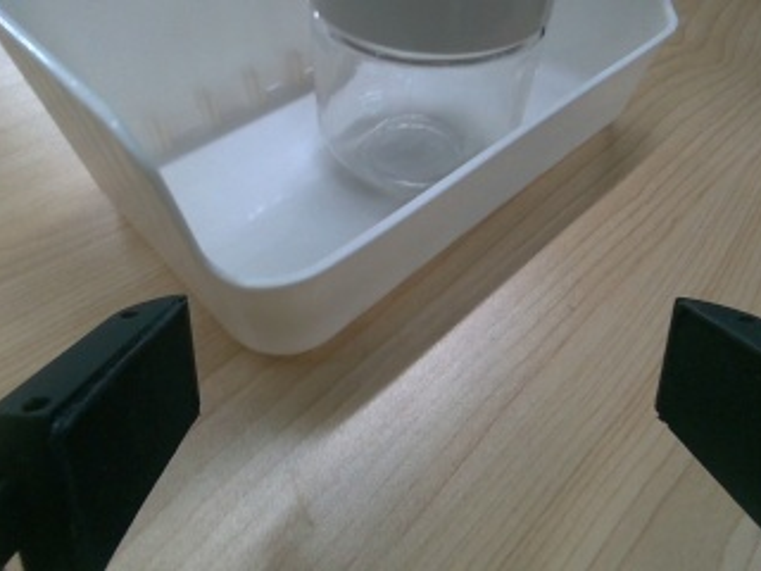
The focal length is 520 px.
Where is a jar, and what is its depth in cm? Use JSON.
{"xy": [419, 108], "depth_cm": 16.2}
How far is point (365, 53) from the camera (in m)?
0.152
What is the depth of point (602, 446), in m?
0.154
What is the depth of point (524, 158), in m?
0.177
